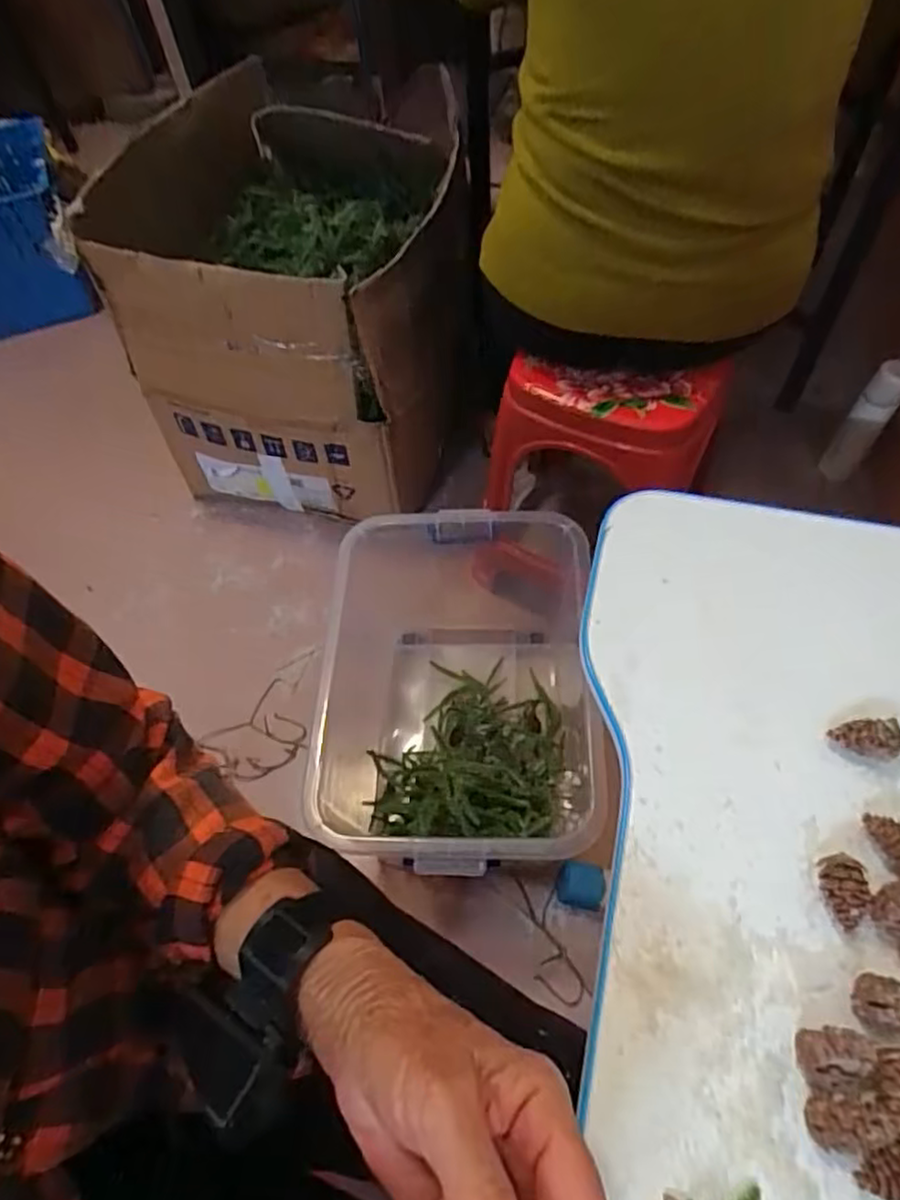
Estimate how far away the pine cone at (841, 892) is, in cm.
34.7
